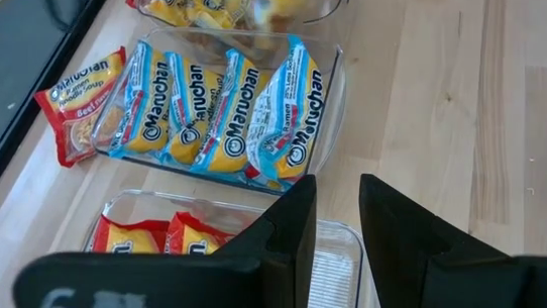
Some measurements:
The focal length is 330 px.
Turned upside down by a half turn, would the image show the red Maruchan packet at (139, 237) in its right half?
Yes.
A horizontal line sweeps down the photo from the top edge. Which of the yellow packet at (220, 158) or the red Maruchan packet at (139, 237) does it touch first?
The yellow packet.
